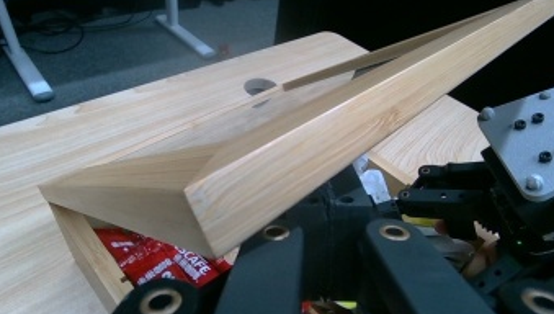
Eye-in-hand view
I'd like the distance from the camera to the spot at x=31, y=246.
~28 cm
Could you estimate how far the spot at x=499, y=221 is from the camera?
~19 cm
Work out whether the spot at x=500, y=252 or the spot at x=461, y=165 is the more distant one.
The spot at x=461, y=165
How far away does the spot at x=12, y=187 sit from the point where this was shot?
~32 cm
